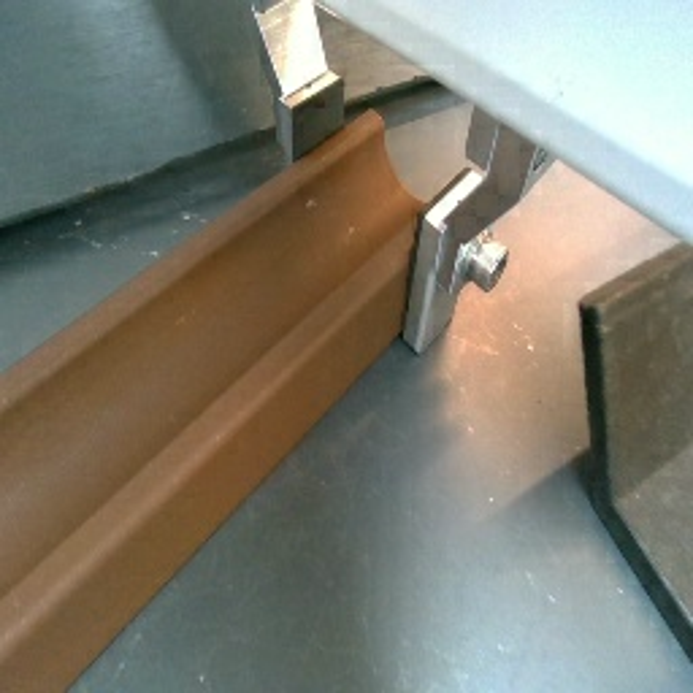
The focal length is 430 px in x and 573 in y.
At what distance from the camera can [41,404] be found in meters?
0.105

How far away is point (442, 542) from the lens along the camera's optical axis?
10.9 cm

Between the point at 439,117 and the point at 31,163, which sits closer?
the point at 31,163

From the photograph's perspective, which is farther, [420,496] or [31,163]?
[31,163]

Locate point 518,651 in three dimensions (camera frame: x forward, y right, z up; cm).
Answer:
(9.8, 4.2, -5.3)

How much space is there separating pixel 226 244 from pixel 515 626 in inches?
4.34

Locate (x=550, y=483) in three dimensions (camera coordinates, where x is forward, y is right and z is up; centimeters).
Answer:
(11.7, 5.9, -2.8)

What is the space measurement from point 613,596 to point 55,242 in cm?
19.5

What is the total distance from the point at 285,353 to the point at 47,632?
7.0 centimetres

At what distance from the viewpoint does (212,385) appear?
0.123 meters

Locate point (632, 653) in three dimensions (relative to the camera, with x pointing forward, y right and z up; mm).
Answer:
(98, 69, -53)

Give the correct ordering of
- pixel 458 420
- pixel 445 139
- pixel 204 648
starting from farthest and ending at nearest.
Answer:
pixel 445 139
pixel 458 420
pixel 204 648

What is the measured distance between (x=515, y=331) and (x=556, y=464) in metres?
0.036

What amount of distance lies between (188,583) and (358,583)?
0.042m

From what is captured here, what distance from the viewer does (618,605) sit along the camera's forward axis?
0.103 m

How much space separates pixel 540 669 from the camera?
3.79 inches

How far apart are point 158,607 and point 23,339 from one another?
8.4 cm

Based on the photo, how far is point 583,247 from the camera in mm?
159

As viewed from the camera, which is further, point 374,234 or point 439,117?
point 439,117

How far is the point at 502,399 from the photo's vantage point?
0.422ft

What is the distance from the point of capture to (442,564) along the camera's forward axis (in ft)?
0.350

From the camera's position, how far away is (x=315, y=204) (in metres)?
0.148

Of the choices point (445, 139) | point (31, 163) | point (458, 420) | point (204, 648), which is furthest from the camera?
point (445, 139)
